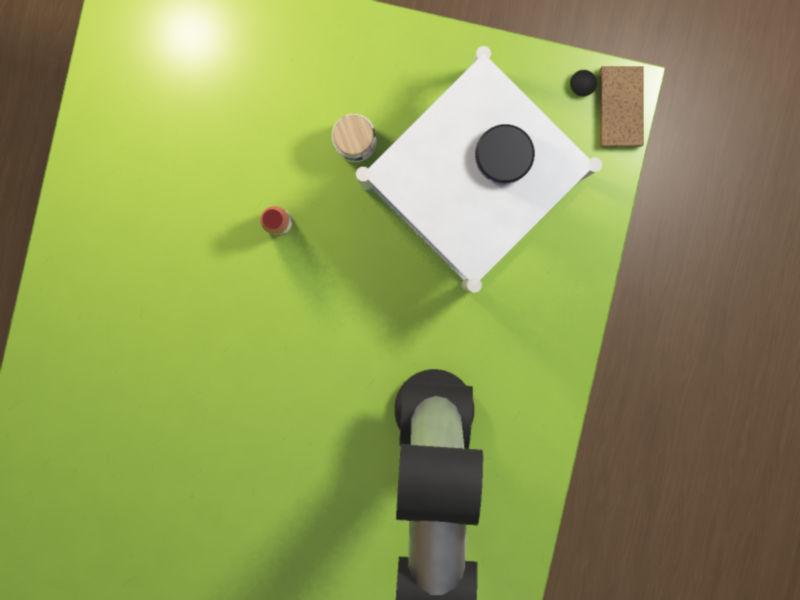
From this vantage point, how far off is the box at pixel (621, 106)? Tell me briefly. The depth is 2.58 m.
What distance is the ball at pixel (583, 83) from the camera at? Tell me briefly. Its depth is about 2.57 m.
How far does pixel (391, 41) sit from pixel (327, 590)? Tell me briefly. They're about 0.88 m apart.
